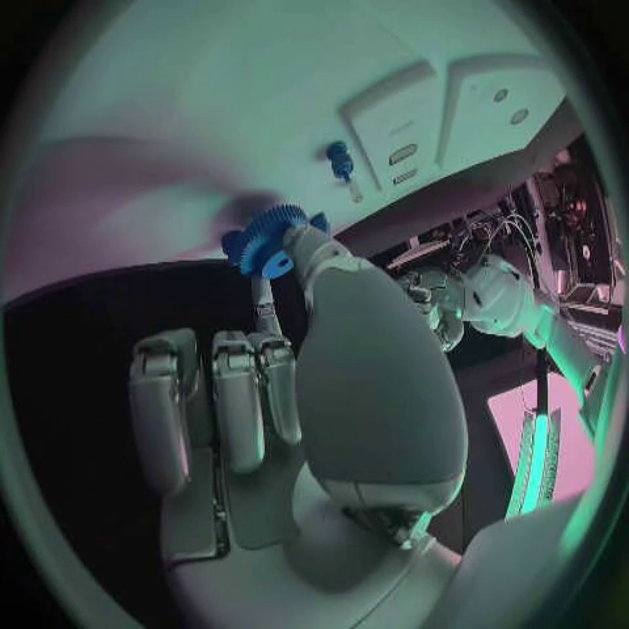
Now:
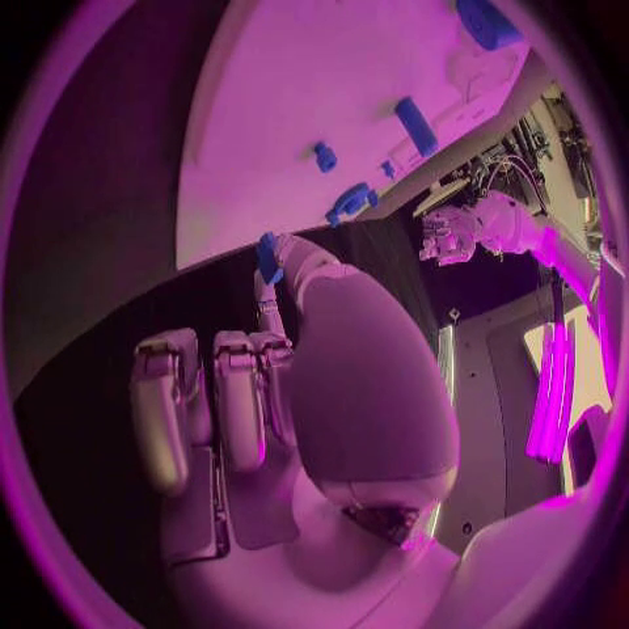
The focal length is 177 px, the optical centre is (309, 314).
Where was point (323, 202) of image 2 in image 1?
[190, 215]
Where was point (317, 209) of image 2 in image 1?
[188, 228]
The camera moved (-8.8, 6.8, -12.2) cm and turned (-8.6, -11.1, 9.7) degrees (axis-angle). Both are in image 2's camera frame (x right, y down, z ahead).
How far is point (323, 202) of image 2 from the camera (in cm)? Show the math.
Match in image 1: (190, 215)
Lens distortion: too large to triangulate
Depth by eye: about 22.3 cm
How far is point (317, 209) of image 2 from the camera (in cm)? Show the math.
Match in image 1: (188, 228)
Lens distortion: too large to triangulate
Depth by eye: about 23.5 cm
